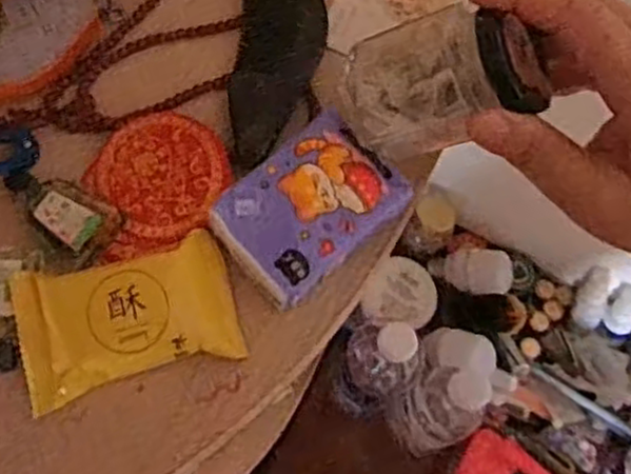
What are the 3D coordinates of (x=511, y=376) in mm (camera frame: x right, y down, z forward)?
(191, 133, 817)

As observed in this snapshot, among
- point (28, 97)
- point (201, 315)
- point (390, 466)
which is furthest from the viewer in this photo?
point (390, 466)

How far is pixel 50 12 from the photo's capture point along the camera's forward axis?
0.35 meters

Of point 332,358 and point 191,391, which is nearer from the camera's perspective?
point 191,391

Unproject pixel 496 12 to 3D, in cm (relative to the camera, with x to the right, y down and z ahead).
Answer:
(6.8, -8.5, 28.3)

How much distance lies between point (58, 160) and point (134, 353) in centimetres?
9.6

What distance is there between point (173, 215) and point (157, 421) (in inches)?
3.33

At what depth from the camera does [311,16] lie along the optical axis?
1.217 ft

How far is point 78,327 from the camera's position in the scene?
297 millimetres

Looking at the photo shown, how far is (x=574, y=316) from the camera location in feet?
2.90

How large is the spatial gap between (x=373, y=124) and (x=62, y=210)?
0.454 feet

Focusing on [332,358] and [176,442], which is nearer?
[176,442]

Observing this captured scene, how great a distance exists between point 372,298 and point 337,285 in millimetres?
510

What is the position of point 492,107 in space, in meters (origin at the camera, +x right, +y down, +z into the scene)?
(0.066, -0.050, 0.291)

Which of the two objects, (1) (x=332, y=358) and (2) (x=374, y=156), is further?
(1) (x=332, y=358)

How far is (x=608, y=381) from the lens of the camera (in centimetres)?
85.5

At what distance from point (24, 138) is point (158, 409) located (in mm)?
135

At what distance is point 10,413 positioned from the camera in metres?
0.30

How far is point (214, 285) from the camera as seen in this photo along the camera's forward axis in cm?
31.7

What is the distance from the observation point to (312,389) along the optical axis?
80.9 centimetres

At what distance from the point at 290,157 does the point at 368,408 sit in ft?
1.74

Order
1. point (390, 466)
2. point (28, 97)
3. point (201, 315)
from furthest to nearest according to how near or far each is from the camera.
point (390, 466) → point (28, 97) → point (201, 315)

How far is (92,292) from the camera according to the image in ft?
0.98
